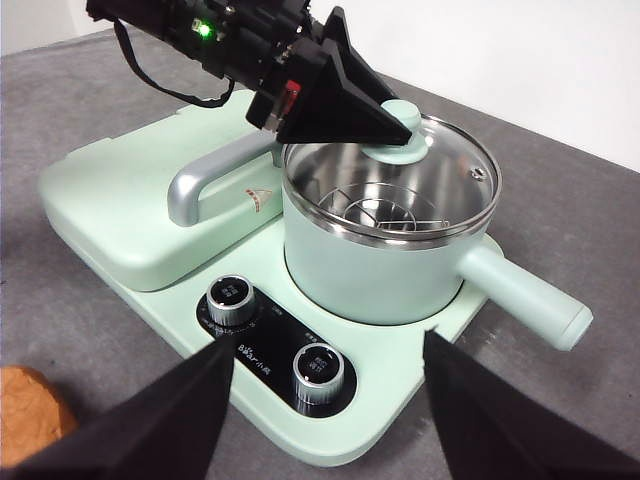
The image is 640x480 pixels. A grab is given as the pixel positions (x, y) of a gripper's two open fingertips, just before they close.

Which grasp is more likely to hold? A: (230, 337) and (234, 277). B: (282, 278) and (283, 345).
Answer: A

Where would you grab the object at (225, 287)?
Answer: [[218, 270], [262, 339]]

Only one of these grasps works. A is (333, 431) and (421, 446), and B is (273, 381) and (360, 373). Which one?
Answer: B

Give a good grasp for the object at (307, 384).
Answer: [[276, 373], [360, 382]]

